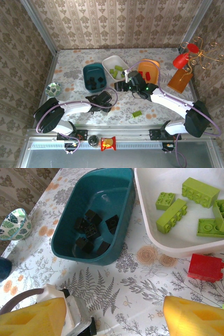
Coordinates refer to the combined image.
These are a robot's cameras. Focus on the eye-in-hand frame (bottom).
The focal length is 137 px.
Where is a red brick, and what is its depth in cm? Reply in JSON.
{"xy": [206, 267], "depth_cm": 20.2}
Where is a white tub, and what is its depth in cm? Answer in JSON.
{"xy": [154, 182], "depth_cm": 33.3}
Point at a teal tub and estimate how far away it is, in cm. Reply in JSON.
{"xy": [115, 189], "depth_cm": 37.6}
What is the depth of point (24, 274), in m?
0.409
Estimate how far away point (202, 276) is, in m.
0.206
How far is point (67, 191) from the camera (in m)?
0.484
